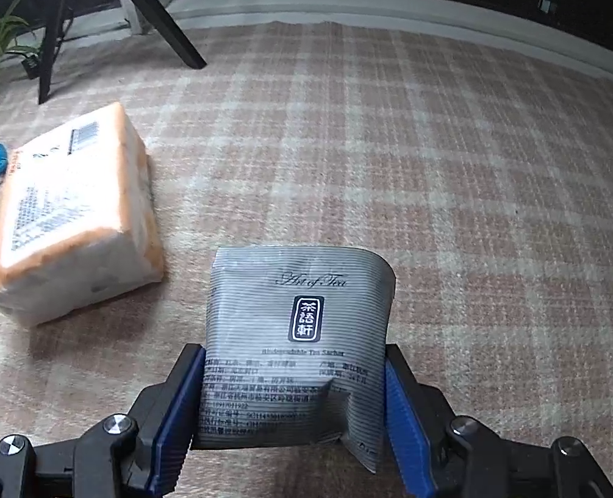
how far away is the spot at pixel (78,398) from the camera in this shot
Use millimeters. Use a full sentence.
In this image, the depth of the spot at pixel (78,398) is roughly 141 mm.

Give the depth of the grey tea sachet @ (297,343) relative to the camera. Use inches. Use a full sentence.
From the viewpoint of this photo, the grey tea sachet @ (297,343) is 4 in away.

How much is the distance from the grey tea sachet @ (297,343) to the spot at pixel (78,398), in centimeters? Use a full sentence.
The 3D distance between the grey tea sachet @ (297,343) and the spot at pixel (78,398) comes to 12 cm.

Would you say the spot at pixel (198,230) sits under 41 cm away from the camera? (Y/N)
Y

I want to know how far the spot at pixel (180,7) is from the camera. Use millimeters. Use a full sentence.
From the lens, the spot at pixel (180,7) is about 357 mm away.

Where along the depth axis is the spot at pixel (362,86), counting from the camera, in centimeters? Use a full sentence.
Looking through the camera, the spot at pixel (362,86) is about 27 cm away.

